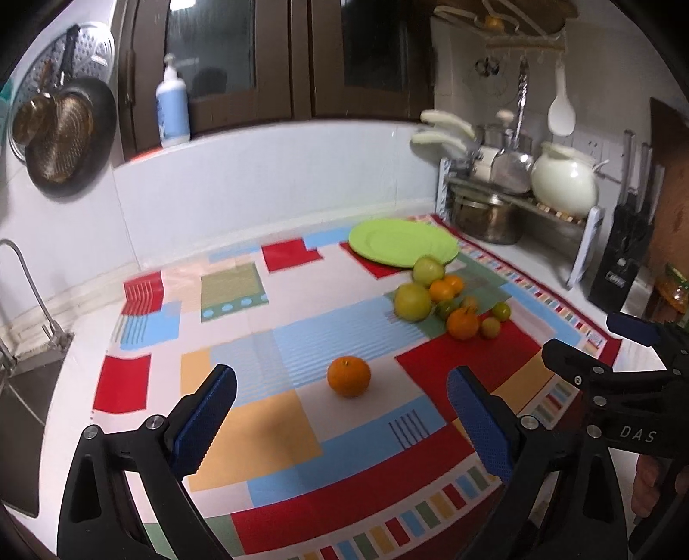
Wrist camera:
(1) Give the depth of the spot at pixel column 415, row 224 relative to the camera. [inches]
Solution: 22.8in.
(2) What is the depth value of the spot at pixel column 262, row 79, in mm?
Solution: 390mm.
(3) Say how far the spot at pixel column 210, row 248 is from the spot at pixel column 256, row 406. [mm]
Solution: 341mm.
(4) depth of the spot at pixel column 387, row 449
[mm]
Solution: 197mm.
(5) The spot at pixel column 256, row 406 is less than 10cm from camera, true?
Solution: No.
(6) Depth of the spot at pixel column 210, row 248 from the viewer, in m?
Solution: 0.458m.
